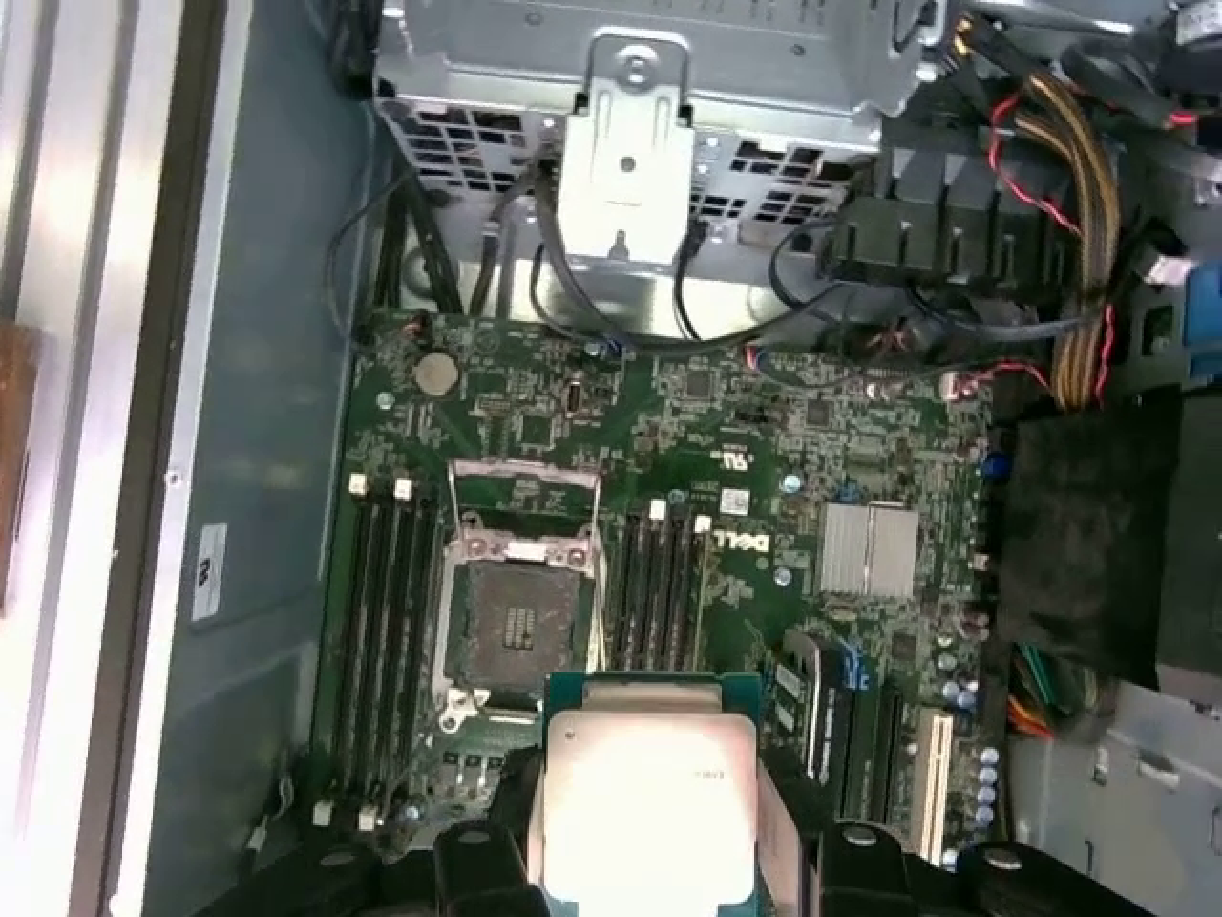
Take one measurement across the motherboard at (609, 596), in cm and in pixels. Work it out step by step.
True span ~ 30.6 cm
Edges: (331, 574), (985, 627)
Span in the image = sqrt((985 - 331)**2 + (627 - 574)**2) = 656 px
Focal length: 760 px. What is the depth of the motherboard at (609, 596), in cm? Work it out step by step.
Depth = focal length * true span / span in the image = 760 * 30.6 / 656 = 35.5 cm
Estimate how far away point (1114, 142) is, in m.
0.275
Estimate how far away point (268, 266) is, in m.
0.256
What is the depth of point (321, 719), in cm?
34.8
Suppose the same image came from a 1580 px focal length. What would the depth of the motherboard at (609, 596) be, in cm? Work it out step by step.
Depth = focal length * true span / span in the image = 1580 * 30.6 / 656 = 73.7 cm
